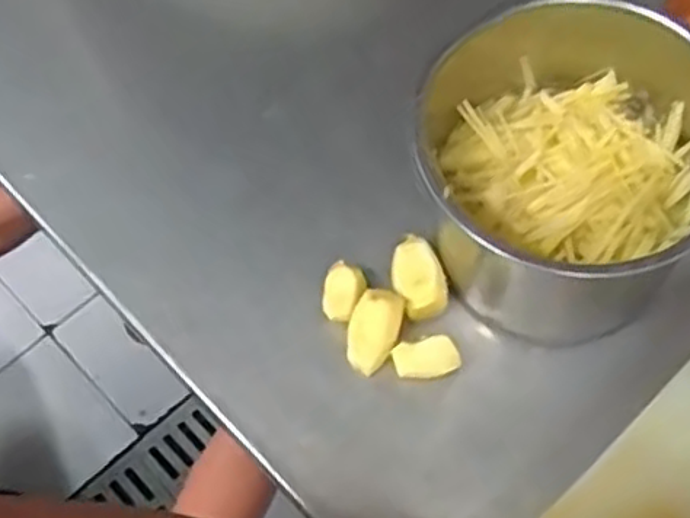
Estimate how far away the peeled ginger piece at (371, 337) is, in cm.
44.6
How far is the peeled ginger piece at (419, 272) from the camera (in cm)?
46.3
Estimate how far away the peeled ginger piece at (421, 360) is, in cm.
45.0
